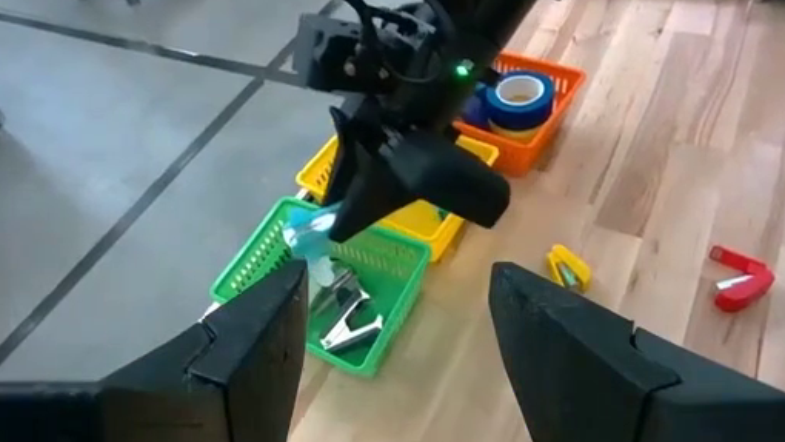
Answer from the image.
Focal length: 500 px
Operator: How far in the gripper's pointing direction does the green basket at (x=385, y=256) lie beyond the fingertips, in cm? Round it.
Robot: 29
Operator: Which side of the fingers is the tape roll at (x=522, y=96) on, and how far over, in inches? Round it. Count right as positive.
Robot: 6
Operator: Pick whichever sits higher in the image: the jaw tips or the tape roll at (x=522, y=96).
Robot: the tape roll at (x=522, y=96)
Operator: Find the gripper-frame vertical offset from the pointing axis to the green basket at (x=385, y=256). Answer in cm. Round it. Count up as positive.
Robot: -13
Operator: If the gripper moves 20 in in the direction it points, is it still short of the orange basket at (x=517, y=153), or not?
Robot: no
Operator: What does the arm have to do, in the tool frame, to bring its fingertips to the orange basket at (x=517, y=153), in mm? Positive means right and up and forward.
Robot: (135, -53, 342)
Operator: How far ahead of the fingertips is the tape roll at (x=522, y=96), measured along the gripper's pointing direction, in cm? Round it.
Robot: 39
